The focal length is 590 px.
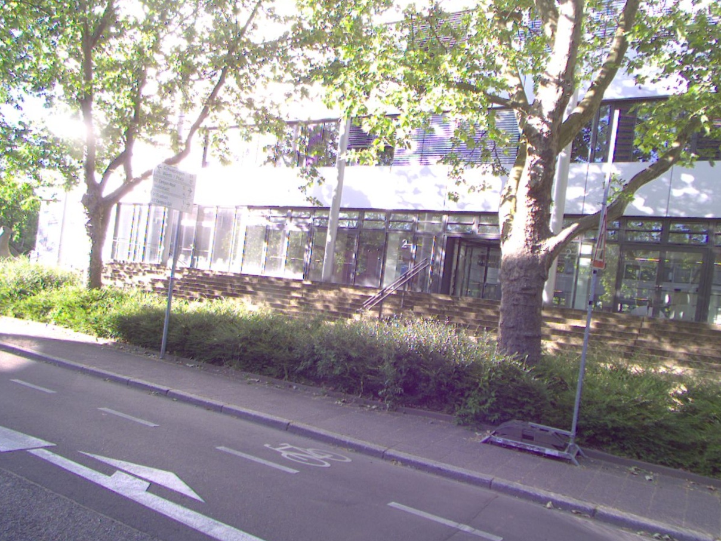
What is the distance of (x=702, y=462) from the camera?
6961 mm

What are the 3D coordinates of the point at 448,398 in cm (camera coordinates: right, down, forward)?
(128, 180, 857)

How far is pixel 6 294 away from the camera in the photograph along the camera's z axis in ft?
46.5

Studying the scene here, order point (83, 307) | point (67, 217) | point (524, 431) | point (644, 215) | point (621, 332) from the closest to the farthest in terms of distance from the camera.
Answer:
point (524, 431) < point (83, 307) < point (621, 332) < point (644, 215) < point (67, 217)

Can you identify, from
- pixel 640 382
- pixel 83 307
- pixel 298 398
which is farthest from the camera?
pixel 83 307

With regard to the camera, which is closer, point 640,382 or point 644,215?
point 640,382

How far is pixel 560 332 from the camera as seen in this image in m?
15.0

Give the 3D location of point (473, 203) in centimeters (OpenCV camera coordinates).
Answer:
(415, -235, 2221)

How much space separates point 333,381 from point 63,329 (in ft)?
23.6

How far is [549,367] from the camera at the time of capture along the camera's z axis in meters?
8.57

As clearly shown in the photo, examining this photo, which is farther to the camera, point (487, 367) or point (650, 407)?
point (487, 367)

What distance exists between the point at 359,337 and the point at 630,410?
4.31 m

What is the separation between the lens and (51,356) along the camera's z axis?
10.2m

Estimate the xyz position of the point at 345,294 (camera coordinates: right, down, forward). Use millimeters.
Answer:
(-509, 738, 18993)

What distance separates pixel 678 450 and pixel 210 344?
7.59 m

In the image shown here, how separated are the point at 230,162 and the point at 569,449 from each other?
11.9 meters

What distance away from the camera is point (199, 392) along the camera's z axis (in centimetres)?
865

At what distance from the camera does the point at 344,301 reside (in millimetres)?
18588

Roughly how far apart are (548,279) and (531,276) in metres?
0.36

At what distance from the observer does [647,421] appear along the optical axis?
7.29m

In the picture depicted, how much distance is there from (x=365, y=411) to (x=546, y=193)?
4.06m

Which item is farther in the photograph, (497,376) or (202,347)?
(202,347)

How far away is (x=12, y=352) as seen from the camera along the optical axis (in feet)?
34.3
